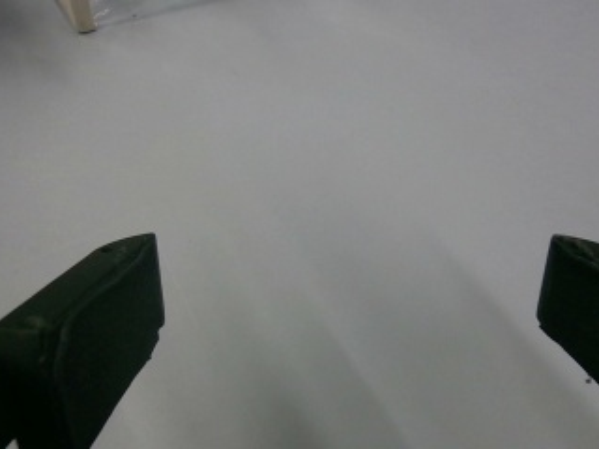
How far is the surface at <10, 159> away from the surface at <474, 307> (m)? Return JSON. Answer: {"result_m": 0.214}
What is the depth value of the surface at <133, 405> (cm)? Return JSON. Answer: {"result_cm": 13.6}
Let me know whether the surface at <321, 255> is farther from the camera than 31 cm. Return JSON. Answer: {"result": false}
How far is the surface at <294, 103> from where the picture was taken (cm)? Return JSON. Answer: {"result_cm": 22.1}
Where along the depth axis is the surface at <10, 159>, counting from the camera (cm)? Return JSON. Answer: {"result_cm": 19.1}
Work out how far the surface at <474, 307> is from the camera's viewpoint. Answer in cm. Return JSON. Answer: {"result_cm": 16.0}
